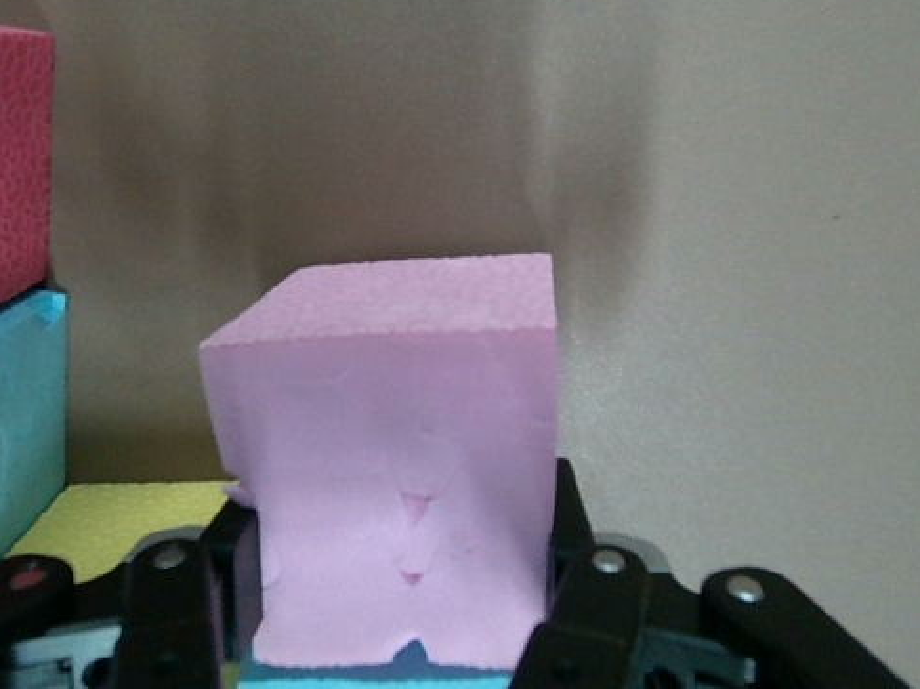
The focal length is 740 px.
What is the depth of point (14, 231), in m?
0.167
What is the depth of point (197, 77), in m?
0.172
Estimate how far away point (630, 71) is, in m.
0.170
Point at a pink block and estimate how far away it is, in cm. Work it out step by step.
Pixel: (380, 392)
Endpoints: (233, 474), (553, 459)
Apparent size = √((553 − 233)² + (474 − 459)²) = 320 px
Real size ≈ 5.4 cm
Depth = focal length × real size / apparent size = 740 × 5.4 / 320 = 12.5 cm
